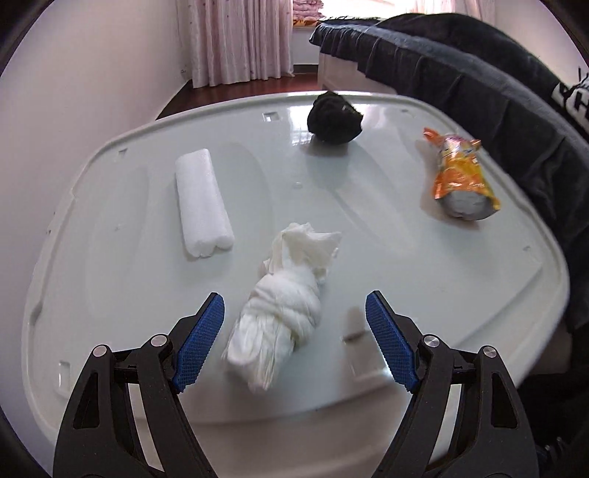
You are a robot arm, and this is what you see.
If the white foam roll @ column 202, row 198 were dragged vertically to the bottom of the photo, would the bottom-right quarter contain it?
no
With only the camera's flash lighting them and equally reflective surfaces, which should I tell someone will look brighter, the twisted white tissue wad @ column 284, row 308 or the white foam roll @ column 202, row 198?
the twisted white tissue wad
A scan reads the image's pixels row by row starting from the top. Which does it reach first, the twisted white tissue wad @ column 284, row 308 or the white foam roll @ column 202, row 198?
the white foam roll
